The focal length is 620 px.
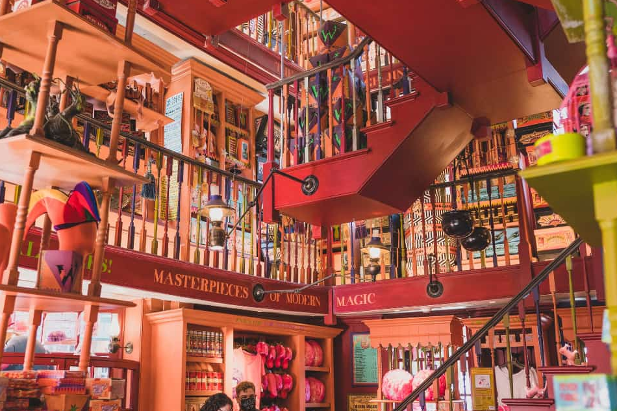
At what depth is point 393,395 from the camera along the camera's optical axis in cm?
651

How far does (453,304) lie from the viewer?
21.8 ft

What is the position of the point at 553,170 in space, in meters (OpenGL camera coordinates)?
(0.55, 0.08, -1.40)

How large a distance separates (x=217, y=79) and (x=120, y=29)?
1628 millimetres

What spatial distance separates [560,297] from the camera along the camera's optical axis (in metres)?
6.35

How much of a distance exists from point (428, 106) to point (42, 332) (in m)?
4.60

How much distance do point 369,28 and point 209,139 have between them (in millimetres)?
5276

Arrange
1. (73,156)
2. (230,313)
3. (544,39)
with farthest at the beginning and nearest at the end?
(230,313)
(544,39)
(73,156)

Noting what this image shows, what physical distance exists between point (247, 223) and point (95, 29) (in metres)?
6.23

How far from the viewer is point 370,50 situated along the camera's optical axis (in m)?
9.87

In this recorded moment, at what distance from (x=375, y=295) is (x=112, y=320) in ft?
9.97

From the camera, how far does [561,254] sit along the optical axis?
4.53 meters

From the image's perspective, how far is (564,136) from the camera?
1.43 metres

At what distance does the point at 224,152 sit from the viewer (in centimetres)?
912

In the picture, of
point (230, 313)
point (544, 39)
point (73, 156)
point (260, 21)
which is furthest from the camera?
point (260, 21)

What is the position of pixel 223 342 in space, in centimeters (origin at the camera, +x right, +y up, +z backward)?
(-99, -158, -708)

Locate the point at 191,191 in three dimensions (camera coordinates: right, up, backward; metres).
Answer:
(-1.34, 0.16, -7.08)

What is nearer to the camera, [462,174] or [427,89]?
[427,89]

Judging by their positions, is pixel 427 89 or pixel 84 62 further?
pixel 427 89

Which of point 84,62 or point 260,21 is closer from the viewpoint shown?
point 84,62

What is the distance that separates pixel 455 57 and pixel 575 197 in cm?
292

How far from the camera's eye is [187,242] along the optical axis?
631cm

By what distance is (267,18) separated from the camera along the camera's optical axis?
351 inches
